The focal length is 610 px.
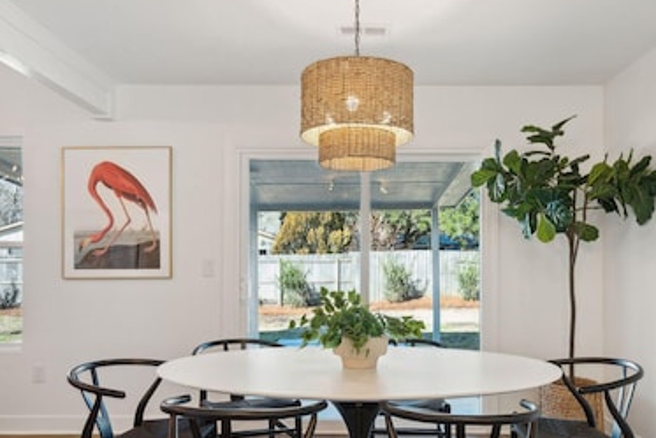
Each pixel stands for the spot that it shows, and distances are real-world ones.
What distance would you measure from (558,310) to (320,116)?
2.48 meters

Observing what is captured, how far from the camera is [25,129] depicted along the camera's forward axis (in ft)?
14.3

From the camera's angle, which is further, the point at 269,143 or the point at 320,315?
the point at 269,143

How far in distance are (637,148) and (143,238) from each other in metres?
3.27

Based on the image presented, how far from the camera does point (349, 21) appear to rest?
127 inches

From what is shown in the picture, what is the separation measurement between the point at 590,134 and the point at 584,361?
2041 millimetres

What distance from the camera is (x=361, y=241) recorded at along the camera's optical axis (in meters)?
4.35

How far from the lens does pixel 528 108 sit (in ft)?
13.9

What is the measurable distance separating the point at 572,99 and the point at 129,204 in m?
3.16

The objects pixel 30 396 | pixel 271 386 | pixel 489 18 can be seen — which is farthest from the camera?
pixel 30 396

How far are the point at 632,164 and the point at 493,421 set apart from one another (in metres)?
2.68

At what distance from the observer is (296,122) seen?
432 cm

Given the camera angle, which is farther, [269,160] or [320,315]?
[269,160]

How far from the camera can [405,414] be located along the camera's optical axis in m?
1.80

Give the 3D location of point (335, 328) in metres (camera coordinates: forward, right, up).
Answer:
(2.38, 0.03, -0.44)

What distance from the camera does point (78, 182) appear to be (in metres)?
4.31

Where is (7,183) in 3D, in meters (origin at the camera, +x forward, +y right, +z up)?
(4.47, -2.26, 0.23)

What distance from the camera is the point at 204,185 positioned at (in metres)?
4.28

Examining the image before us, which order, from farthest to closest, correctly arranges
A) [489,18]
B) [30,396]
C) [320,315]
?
[30,396], [489,18], [320,315]

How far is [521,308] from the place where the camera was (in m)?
4.13

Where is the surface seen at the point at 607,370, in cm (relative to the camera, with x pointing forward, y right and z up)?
(400, 193, -104)

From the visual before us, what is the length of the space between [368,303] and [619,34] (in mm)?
2311

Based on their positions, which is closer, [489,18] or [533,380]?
[533,380]
